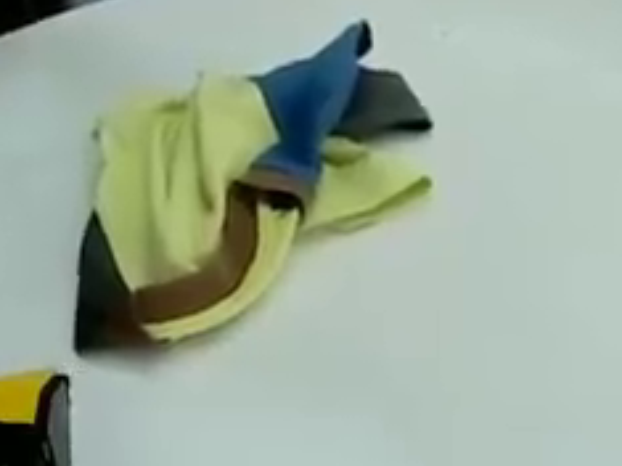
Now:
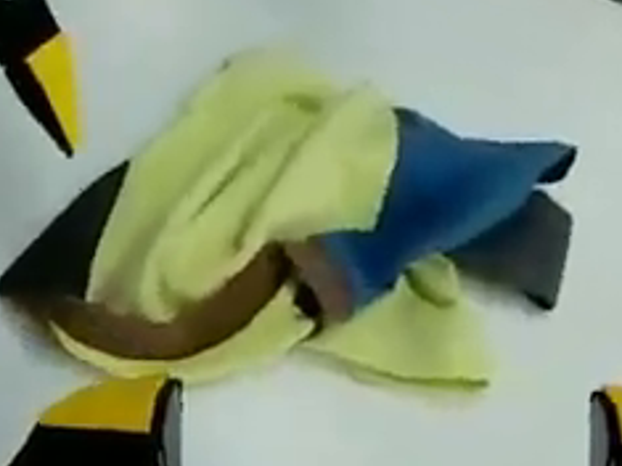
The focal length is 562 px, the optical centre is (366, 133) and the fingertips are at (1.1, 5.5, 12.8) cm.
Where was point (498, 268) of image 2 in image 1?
[373, 122]
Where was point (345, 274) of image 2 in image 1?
[289, 170]
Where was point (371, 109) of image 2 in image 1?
[221, 80]
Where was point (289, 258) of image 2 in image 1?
[248, 185]
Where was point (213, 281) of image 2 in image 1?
[214, 232]
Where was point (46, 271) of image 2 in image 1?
[100, 307]
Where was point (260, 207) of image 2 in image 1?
[204, 171]
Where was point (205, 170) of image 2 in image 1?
[150, 177]
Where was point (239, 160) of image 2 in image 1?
[165, 159]
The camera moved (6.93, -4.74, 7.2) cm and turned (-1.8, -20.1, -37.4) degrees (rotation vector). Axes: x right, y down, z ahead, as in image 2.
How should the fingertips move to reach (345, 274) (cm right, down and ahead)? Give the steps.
Match in image 1: (289, 170)
Lens distortion: small
Corrected for the turn = (289, 170) rotated by (1.8, 20.1, 37.4) degrees = (473, 162)
Shift in x = 473 − 345 = 128 px
Pixels from centre = 473 − 366 = 107 px
Depth = (focal length × move right − pixels from centre × move ahead) / shift = (562 × 6.93 − 107 × 7.2) / 128 = (3894.66 − 770.4) / 128 = 3124.26 / 128 = 24.4 cm
Right of the camera ≈ -0.9 cm
Down from the camera ≈ 6.3 cm
Offset = (right, down, depth) − fingertips = (-0.9, 6.3, 24.4) − (1.1, 5.5, 12.8) = (-2.0, 0.8, 11.6) cm
Between the fingers? no
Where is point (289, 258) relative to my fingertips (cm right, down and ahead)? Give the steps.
Match in image 1: (248, 185)
Lens distortion: small
Corrected for the turn = (248, 185) rotated by (1.8, 20.1, 37.4) degrees = (432, 149)
Shift in x = 432 − 289 = 143 px
Pixels from centre = 432 − 366 = 66 px
Depth = (focal length × move right − pixels from centre × move ahead) / shift = (562 × 6.93 − 66 × 7.2) / 143 = (3894.66 − 475.2) / 143 = 3419.46 / 143 = 23.9 cm
Right of the camera = (x − centre x) × depth / focal length = (289 − 366) × 23.9 / 562 = -3.3 cm
Down from the camera = (y − centre y) × depth / focal length = (258 − 133) × 23.9 / 562 = 5.3 cm
Offset = (right, down, depth) − fingertips = (-3.3, 5.3, 23.9) − (1.1, 5.5, 12.8) = (-4.4, -0.2, 11.1) cm
Between the fingers? no
